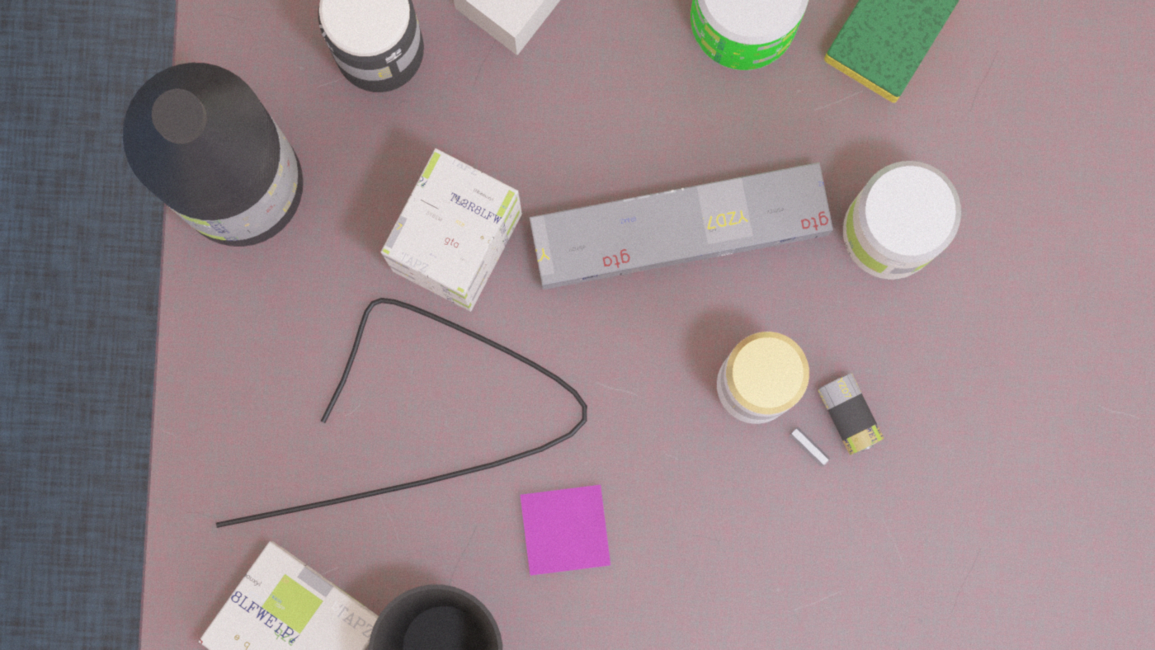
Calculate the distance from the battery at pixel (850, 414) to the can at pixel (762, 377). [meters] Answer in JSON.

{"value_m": 0.13}

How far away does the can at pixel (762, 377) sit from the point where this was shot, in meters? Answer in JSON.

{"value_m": 1.86}

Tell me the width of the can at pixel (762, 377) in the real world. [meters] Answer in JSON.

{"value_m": 0.05}

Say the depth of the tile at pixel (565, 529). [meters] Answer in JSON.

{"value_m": 1.98}

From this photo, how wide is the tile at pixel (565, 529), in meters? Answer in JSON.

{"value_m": 0.05}

